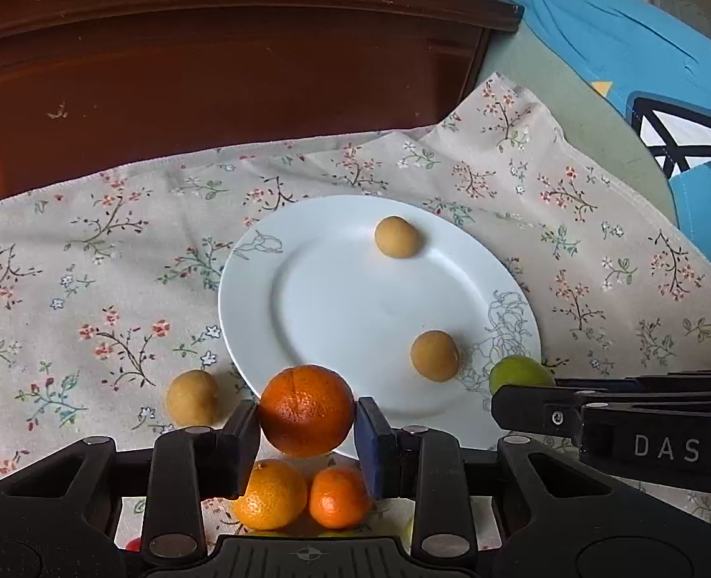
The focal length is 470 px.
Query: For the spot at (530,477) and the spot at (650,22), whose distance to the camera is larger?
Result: the spot at (650,22)
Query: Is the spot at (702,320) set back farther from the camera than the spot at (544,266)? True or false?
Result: false
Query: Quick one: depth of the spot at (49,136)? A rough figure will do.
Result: ~27 cm
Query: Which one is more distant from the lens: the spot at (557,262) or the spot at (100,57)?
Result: the spot at (557,262)
